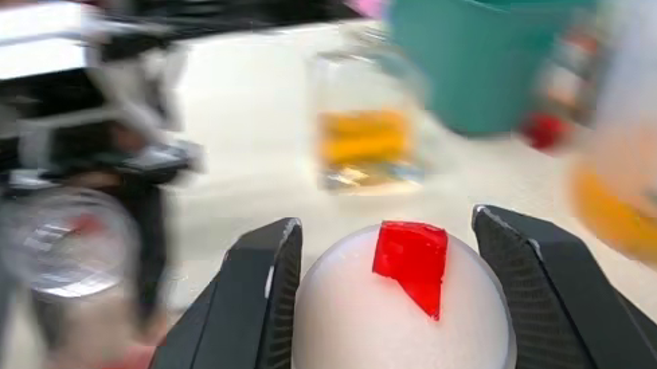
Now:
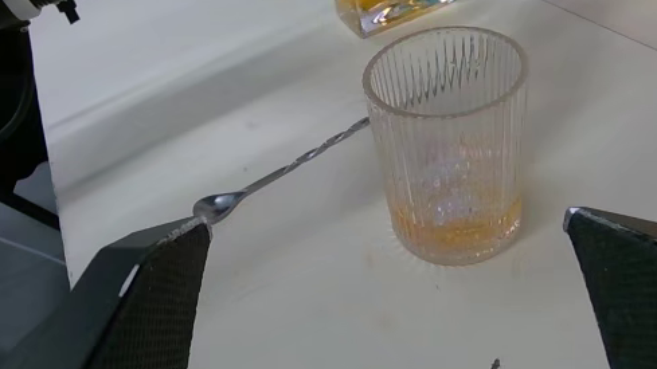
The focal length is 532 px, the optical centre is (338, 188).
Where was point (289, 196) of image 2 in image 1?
hidden
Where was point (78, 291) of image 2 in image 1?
on the gripper
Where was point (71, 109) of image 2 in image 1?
hidden
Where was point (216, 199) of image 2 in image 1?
hidden
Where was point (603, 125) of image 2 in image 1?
hidden
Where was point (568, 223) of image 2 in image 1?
on the gripper
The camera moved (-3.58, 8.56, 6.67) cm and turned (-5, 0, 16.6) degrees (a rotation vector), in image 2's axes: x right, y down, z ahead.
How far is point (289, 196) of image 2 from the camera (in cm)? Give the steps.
Match in image 1: hidden, so can't triangulate
Depth: about 32.1 cm
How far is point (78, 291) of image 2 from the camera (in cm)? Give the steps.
Match in image 1: it moves with the camera, so can't triangulate
Depth: about 6.7 cm
